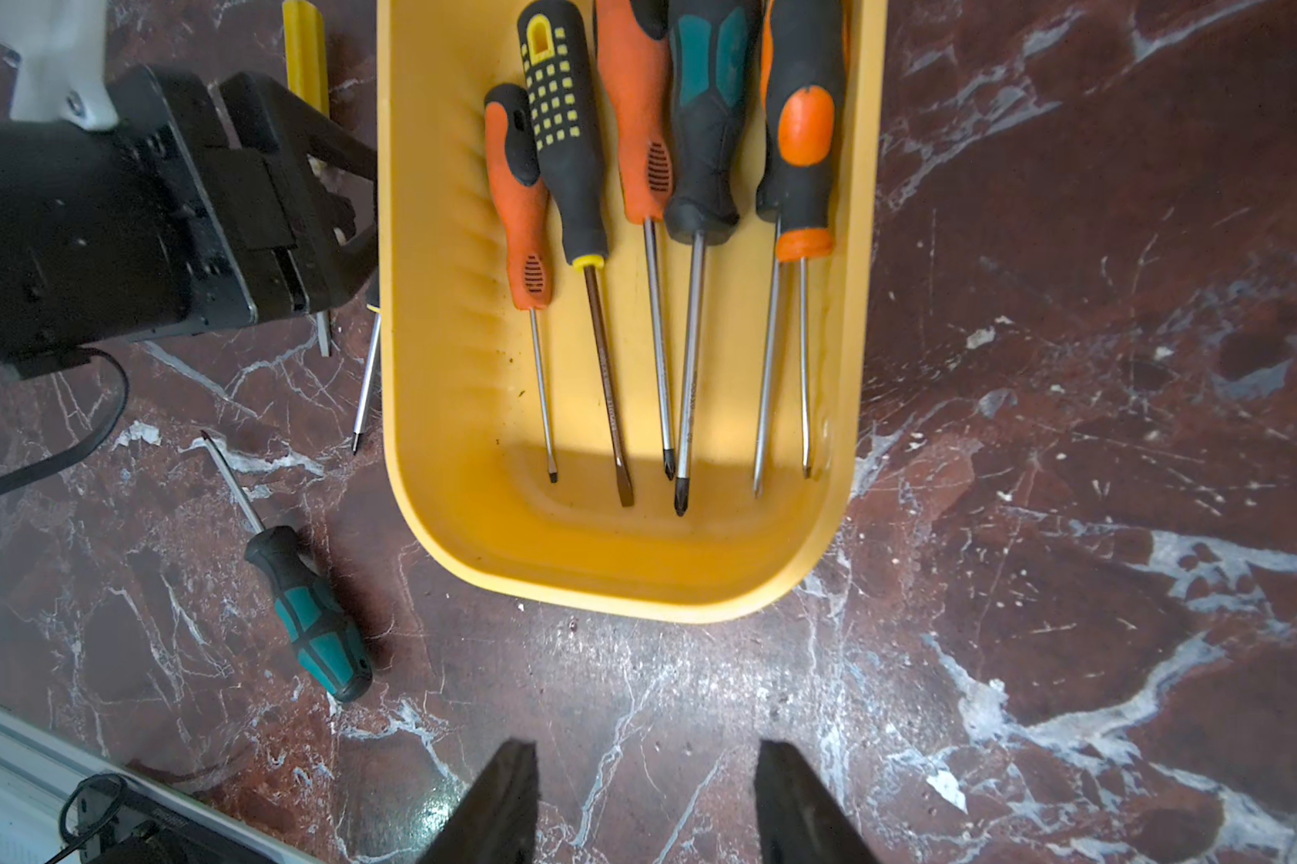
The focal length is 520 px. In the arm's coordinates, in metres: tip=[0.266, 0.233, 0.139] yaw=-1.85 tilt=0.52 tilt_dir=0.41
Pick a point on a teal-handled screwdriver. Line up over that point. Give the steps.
Teal-handled screwdriver: pixel (330, 649)
Where the gripper would land: (721, 629)
Offset right in the image ≈ -0.214 m
Offset up in the image ≈ -0.052 m
Image right, in the arm's axes = (cos(yaw), sin(yaw)) = (cos(-1.85), sin(-1.85)) = (-0.276, -0.961)
Image up, in the arm's axes = (-sin(yaw), cos(yaw)) = (0.961, -0.276)
Move = offset right × image right + offset up × image up = -0.214 × (-0.276, -0.961) + (-0.052) × (0.961, -0.276) = (0.009, 0.220) m
New position = tip + move = (0.266, 0.233) + (0.009, 0.220) = (0.275, 0.453) m
Distance to move = √(0.009² + 0.220²) = 0.220 m
Lined up before the move (within 0.02 m)? 0.220 ≥ 0.02, so no
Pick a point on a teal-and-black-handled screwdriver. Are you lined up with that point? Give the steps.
Teal-and-black-handled screwdriver: pixel (715, 36)
Where the gripper would land: (721, 629)
Offset right in the image ≈ -0.011 m
Offset up in the image ≈ 0.180 m
Image right, in the arm's axes = (cos(yaw), sin(yaw)) = (cos(-1.85), sin(-1.85)) = (-0.276, -0.961)
Image up, in the arm's axes = (-sin(yaw), cos(yaw)) = (0.961, -0.276)
Move = offset right × image right + offset up × image up = -0.011 × (-0.276, -0.961) + 0.180 × (0.961, -0.276) = (0.176, -0.039) m
New position = tip + move = (0.266, 0.233) + (0.176, -0.039) = (0.442, 0.194) m
Distance to move = √(0.176² + (-0.039)²) = 0.180 m
Lined up (within 0.02 m)? 0.180 ≥ 0.02, so no
